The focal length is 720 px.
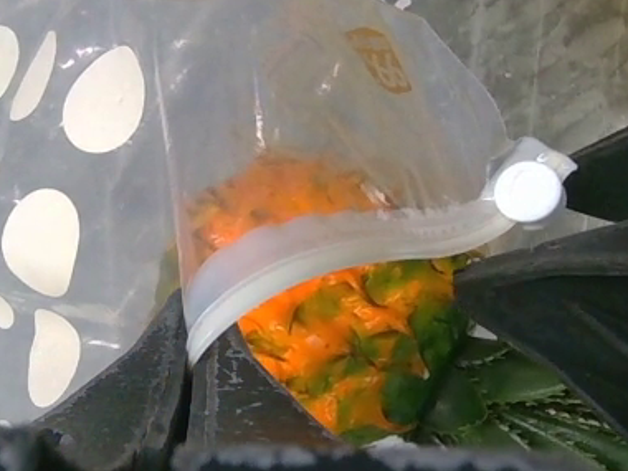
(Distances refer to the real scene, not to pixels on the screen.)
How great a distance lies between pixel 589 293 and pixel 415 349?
2.55 inches

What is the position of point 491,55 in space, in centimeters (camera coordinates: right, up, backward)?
(8.3, 8.6, -34.8)

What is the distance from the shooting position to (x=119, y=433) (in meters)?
0.076

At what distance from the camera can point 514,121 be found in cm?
34.9

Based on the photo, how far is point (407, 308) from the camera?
0.676ft

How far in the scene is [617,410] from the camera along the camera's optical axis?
0.523 ft

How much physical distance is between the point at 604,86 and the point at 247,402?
1.008 ft

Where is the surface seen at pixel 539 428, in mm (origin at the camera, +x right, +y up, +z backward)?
(64, -55, -213)

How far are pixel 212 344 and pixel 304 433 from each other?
0.035m

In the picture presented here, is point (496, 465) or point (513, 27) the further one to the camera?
point (513, 27)

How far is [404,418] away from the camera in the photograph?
8.18 inches

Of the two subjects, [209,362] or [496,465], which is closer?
[496,465]

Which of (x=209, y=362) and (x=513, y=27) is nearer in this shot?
(x=209, y=362)

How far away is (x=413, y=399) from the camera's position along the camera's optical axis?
0.209 m

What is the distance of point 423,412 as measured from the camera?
21.3 centimetres

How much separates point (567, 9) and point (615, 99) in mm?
48

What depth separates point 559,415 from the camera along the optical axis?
0.703ft
